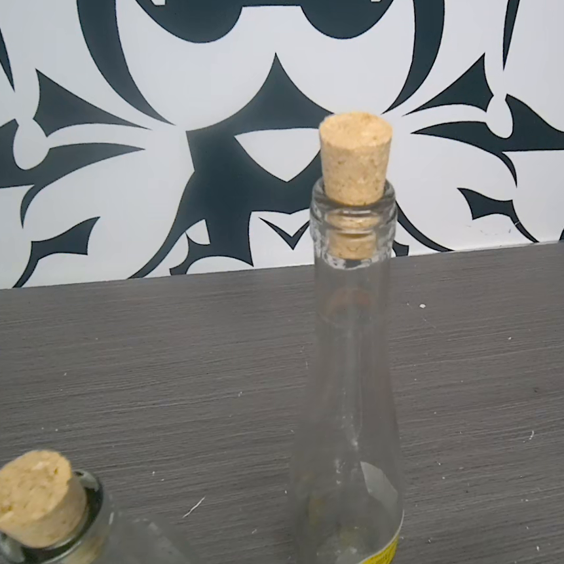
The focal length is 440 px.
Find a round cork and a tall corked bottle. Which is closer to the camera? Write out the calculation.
Round cork: at (33, 504), depth: about 12.2 cm
Tall corked bottle: at (347, 452), depth: about 21.2 cm
Depths: 12.2 < 21.2
Closer: round cork
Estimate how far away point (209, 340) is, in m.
0.54
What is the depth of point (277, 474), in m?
0.43
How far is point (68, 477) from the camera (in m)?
0.13
